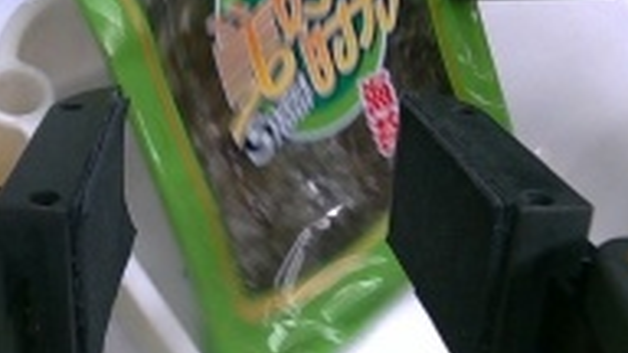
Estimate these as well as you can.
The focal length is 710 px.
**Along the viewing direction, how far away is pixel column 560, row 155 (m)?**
0.262 m

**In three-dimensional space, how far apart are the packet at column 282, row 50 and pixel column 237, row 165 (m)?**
0.029 m

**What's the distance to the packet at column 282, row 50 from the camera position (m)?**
0.166 m

